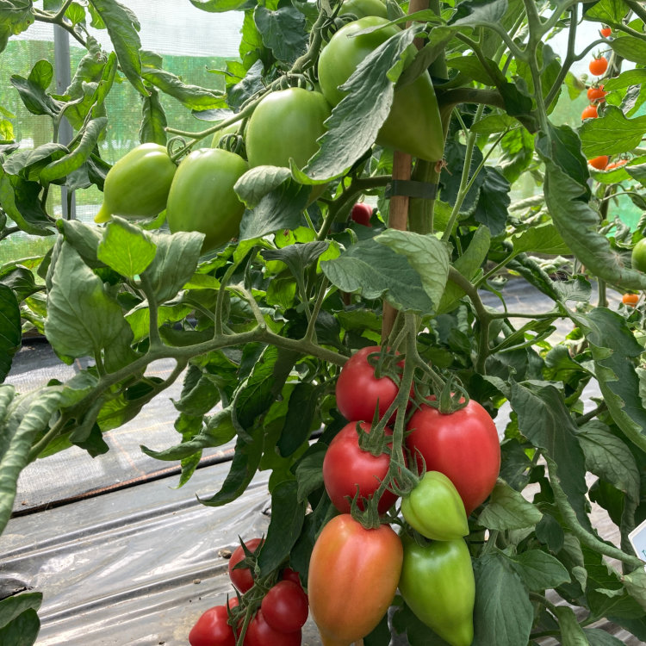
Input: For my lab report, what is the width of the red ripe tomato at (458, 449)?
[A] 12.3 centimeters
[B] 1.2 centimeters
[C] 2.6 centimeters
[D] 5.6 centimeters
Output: [D]
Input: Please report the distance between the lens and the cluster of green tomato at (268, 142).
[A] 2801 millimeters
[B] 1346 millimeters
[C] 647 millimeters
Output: [C]
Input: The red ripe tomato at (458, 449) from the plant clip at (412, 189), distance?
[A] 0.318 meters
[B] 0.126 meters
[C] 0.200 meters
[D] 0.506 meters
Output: [C]
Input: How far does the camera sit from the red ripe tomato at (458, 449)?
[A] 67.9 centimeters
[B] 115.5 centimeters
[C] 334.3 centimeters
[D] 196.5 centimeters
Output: [A]
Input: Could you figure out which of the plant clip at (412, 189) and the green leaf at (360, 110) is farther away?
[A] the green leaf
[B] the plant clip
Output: [B]
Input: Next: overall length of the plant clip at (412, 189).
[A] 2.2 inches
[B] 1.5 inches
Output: [B]
